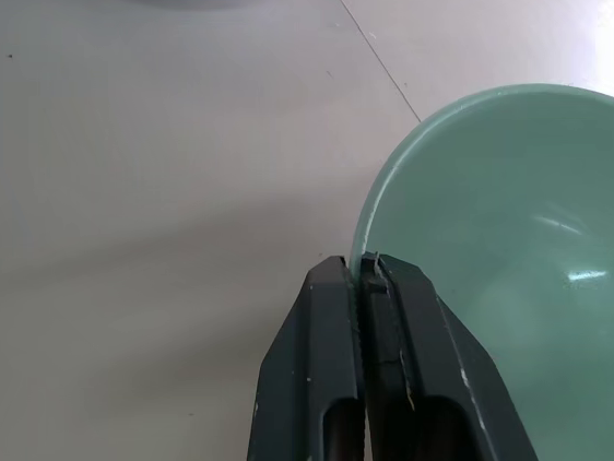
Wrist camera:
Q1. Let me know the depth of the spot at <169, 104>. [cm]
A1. 16.5 cm

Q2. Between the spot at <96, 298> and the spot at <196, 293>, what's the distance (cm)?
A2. 2.9 cm

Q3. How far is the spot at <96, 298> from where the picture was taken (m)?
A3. 0.129 m

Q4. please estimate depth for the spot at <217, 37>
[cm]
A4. 18.6 cm

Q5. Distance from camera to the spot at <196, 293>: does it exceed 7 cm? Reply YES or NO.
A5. YES

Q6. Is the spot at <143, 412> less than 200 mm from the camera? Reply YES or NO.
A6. YES

